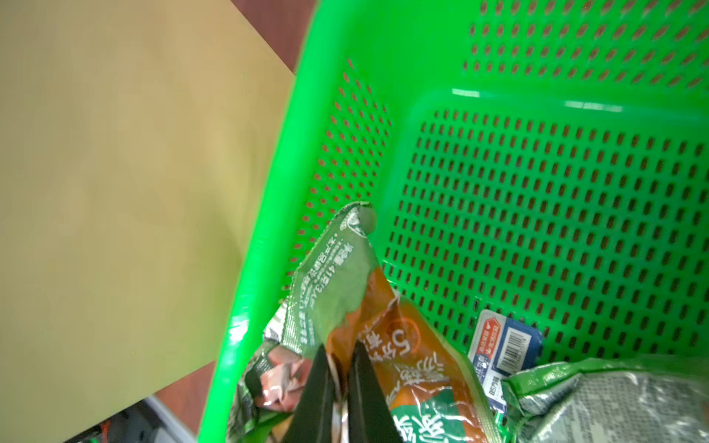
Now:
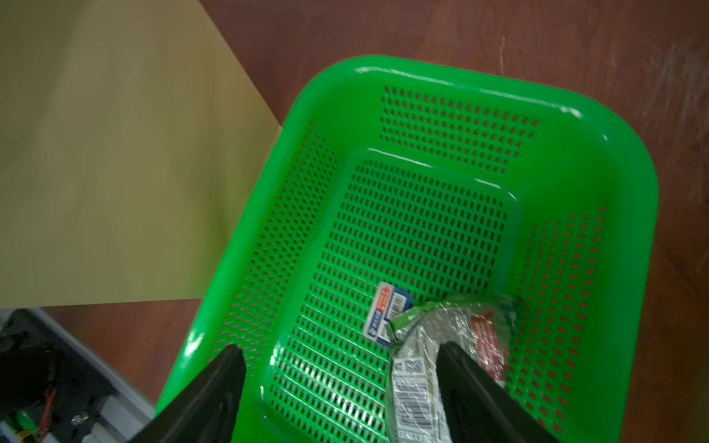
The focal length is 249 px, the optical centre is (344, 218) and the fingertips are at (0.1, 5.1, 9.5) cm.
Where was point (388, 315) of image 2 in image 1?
[500, 362]
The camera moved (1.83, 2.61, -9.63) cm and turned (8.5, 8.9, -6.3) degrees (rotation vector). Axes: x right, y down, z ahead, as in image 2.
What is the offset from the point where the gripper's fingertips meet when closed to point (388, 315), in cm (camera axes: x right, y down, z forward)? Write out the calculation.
In image 1: (500, 362)
Lens distortion: small
With the camera's turn undone = (500, 362) rotated by (-8.5, -8.9, 6.3) degrees = (445, 417)
Parallax in y = 417 − 315 = 102 px
Pixels from centre = 417 − 218 = 199 px
Depth = (focal length × move down − pixels from centre × move ahead) / parallax = (249 × 2.61 − 199 × (-9.63)) / 102 = (649.89 − (-1916.37)) / 102 = 2566.26 / 102 = 25.2 cm
Right of the camera ≈ 4.5 cm
Down from the camera ≈ 9.1 cm
From the fingertips = (right, down, depth) − fingertips = (4.5, 9.1, 25.2) − (0.1, 5.1, 9.5) = (4.4, 4.0, 15.7) cm
Would the fingertips close on that exact spot? no
